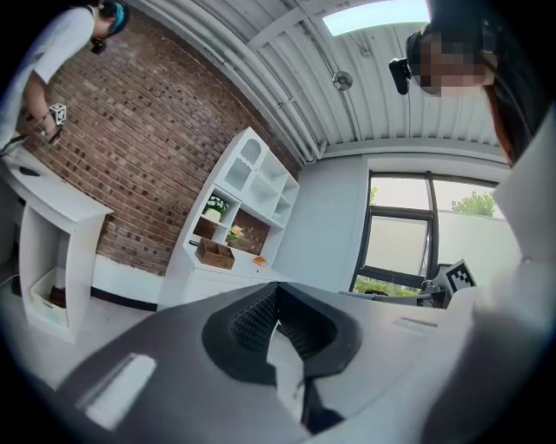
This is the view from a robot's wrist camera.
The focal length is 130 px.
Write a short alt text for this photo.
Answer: Wide-angle view from a gripper in a room with a brick wall, white furniture and two people.
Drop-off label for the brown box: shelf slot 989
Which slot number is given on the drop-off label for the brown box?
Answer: Shelf slot 989
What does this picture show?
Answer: A fisheye view past a black gripper shows a room with a brick wall, a white cabinet, a large window and a person on each side wearing head-mounted gear.
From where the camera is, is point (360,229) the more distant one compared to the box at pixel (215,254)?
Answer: Yes
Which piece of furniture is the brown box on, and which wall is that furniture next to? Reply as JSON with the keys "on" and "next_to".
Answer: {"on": "white cabinet", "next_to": "brick wall"}
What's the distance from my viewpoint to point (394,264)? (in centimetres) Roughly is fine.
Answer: About 126 centimetres from the camera.
